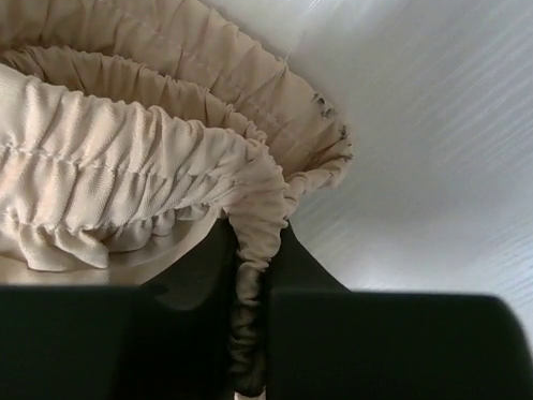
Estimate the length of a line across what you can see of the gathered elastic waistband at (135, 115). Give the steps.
True span ≈ 7.3 cm
Endpoints: (49, 271), (199, 1)
Span in pixels = √((199 − 49)² + (271 − 1)²) = 309 px
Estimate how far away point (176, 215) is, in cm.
11.2
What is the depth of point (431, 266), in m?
0.157
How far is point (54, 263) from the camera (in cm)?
9.4
